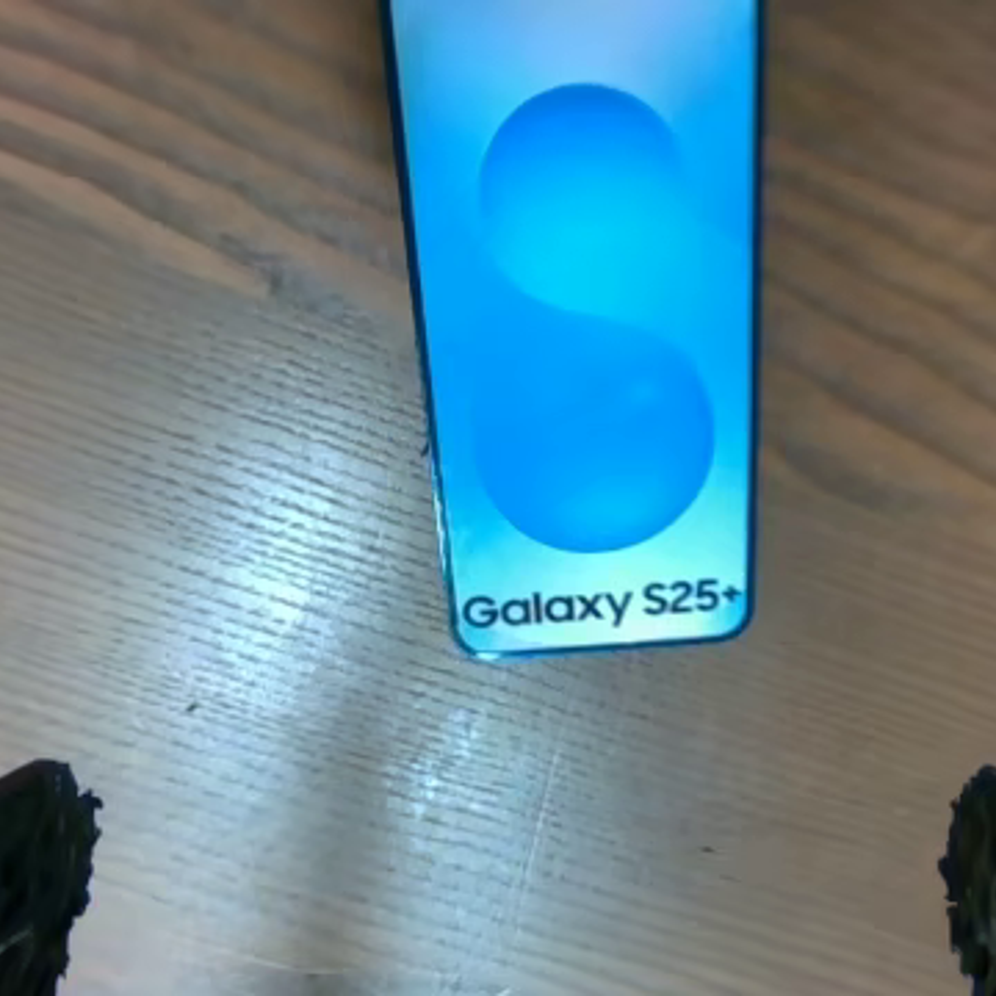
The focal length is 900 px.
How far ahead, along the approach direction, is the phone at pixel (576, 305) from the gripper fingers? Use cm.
approx. 12.2 cm
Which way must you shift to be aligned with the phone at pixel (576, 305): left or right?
right
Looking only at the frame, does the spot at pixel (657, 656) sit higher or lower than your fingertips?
higher
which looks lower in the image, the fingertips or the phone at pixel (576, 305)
the fingertips
